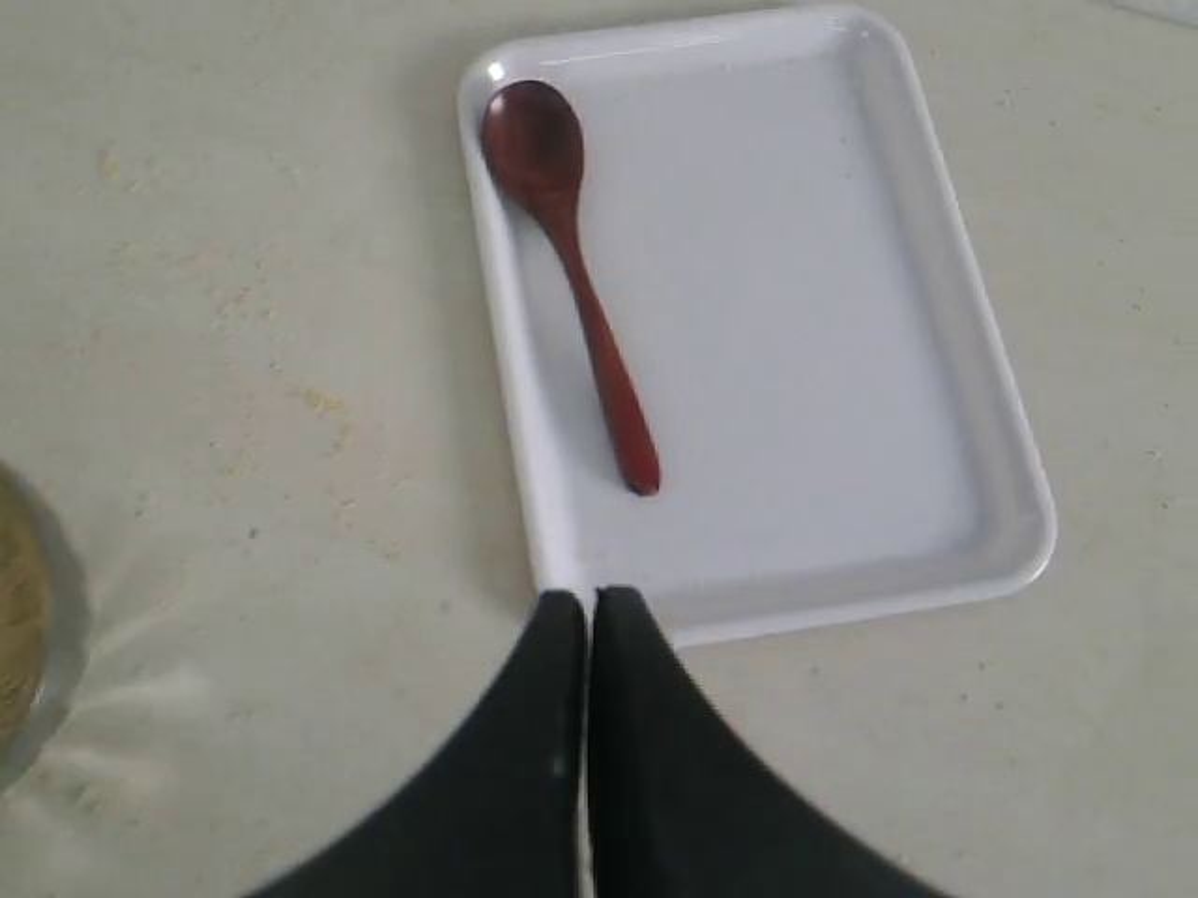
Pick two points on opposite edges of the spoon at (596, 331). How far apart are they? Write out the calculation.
Physical size ≈ 17.5 cm
Opposite edges: (514, 85), (651, 495)
Size in the image = √((651 - 514)² + (495 - 85)²) = 432 px
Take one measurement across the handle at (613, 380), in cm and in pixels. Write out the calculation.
Physical size ≈ 11.7 cm
Opposite edges: (563, 214), (648, 495)
Size in the image = √((648 - 563)² + (495 - 214)²) = 294 px
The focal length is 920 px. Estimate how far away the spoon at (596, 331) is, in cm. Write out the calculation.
Depth = focal length · physical size / size in the image = 920 · 17.5 / 432 = 37.3 cm
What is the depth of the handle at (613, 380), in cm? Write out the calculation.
Depth = focal length · physical size / size in the image = 920 · 11.7 / 294 = 36.6 cm
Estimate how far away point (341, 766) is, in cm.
32.4
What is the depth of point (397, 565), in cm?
34.2
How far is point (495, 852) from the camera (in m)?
0.064
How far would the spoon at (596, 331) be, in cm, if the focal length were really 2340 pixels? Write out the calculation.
Depth = focal length · physical size / size in the image = 2340 · 17.5 / 432 = 94.8 cm
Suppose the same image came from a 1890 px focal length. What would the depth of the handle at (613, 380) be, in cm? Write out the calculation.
Depth = focal length · physical size / size in the image = 1890 · 11.7 / 294 = 75.2 cm
